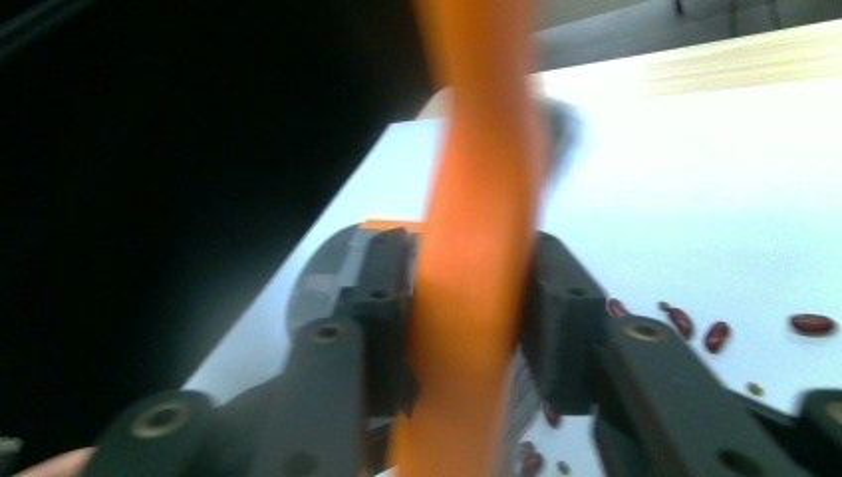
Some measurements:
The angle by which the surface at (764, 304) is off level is 0°.
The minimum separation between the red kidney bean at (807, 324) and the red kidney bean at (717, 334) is 24 mm.
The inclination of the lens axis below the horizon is 37°.
